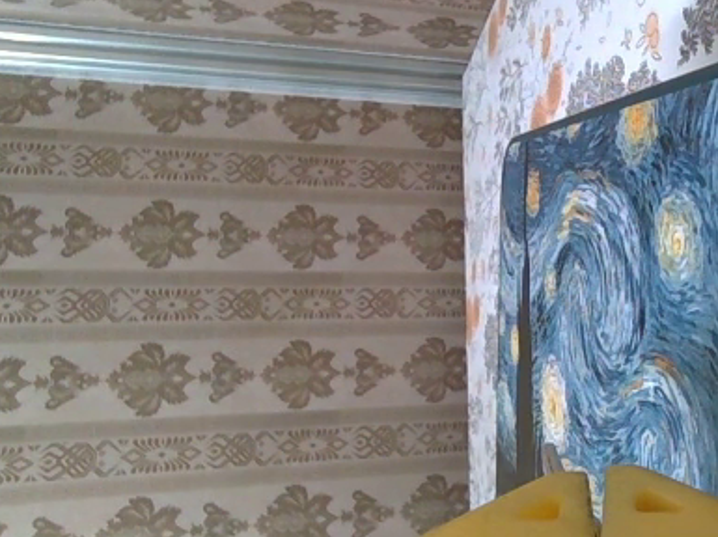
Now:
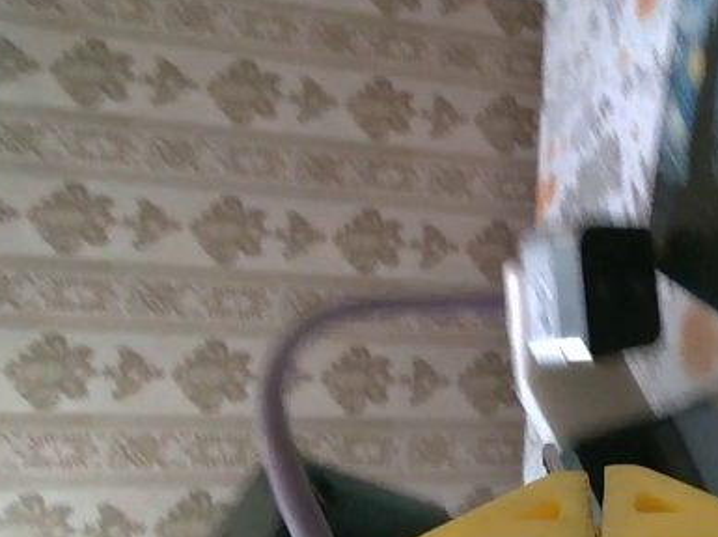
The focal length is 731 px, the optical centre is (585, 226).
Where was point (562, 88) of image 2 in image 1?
[478, 209]
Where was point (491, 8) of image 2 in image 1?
[411, 122]
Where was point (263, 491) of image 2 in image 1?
moved
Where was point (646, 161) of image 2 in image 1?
hidden
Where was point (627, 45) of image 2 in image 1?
hidden
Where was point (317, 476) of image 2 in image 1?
moved
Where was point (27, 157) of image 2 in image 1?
out of view
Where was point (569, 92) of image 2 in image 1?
[485, 215]
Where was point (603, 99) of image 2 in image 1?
hidden
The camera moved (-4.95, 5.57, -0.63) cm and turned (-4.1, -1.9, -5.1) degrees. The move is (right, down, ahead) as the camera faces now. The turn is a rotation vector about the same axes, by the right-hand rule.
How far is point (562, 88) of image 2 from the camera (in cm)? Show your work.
Same point in image 1: (478, 209)
Lens distortion: small
Corrected for the turn = (478, 209) rotated by (4.1, 1.9, 5.1) degrees = (506, 148)
Parallax in y = 148 - 88 = 60 px
Pixels from centre = 148 - 226 = -78 px
Depth = (focal length * move down - pixels from centre * move ahead) / parallax = (731 * 5.57 - (-78) * (-0.63)) / 60 = (4071.67 - 49.14) / 60 = 4022.53 / 60 = 67.0 cm
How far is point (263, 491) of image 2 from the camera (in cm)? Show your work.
Same point in image 1: it moved, so can't triangulate
Depth by eye ≈ 21.7 cm
